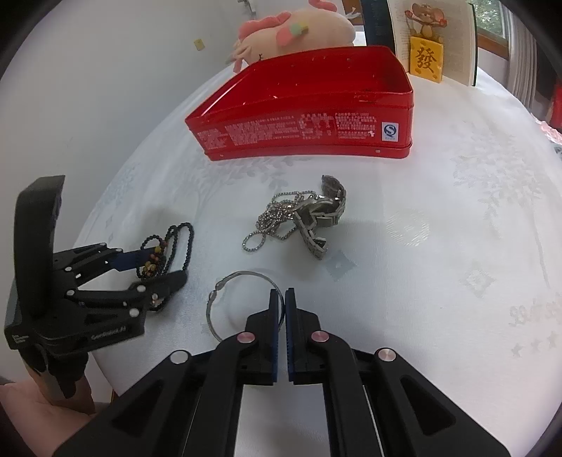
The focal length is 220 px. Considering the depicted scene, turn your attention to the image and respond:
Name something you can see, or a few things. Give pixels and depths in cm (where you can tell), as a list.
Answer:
- pink plush toy (294, 28)
- thin metal bangle (222, 283)
- patterned white cloth (457, 245): 11.7 cm

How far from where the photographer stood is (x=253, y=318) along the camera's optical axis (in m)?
0.094

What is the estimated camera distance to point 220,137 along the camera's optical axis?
22.1 centimetres

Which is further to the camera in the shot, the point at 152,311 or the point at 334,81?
the point at 334,81

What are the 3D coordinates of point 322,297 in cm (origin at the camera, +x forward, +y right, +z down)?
(13.5, 2.7, 3.7)

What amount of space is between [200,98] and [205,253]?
1.800ft

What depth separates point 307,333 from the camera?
0.274ft

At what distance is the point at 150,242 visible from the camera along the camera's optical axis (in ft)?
0.736

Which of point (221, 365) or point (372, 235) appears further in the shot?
point (372, 235)

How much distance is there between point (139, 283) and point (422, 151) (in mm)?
281

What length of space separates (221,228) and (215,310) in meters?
0.076

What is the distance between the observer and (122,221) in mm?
285

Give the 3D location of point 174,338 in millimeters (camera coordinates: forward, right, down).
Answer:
(151, -89, 83)

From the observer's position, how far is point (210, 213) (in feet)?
0.691

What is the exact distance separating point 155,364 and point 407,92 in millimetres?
307

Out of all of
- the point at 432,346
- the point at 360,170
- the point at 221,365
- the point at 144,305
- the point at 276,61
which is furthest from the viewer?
the point at 276,61

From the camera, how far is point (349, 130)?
0.552 ft

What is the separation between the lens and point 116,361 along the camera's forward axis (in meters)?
0.155
